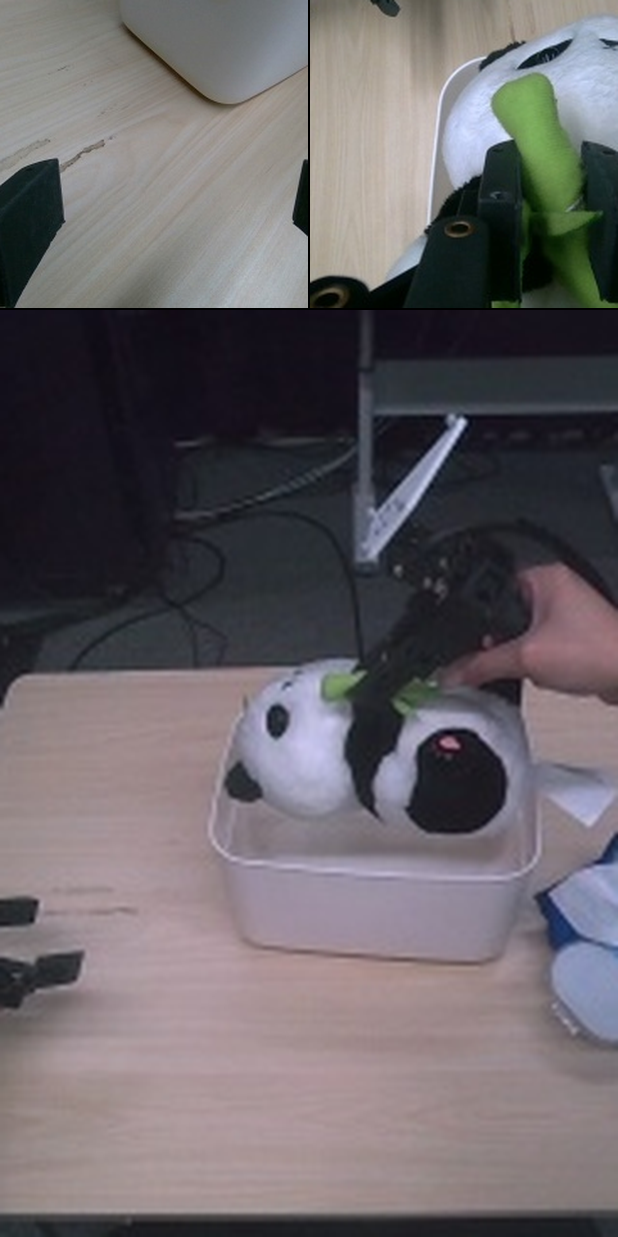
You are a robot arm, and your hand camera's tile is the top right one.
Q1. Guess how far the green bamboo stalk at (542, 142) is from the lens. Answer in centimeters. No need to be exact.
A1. 10 cm

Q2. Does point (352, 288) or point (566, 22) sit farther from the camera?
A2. point (566, 22)

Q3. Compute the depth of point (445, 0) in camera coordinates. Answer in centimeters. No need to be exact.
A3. 46 cm

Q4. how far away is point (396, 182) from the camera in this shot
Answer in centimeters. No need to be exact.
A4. 40 cm

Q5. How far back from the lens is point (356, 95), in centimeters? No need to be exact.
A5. 45 cm

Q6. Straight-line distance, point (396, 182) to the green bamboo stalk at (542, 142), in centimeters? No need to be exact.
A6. 32 cm

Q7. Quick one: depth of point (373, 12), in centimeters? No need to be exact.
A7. 48 cm

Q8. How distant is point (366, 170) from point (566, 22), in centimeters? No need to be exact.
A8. 28 cm

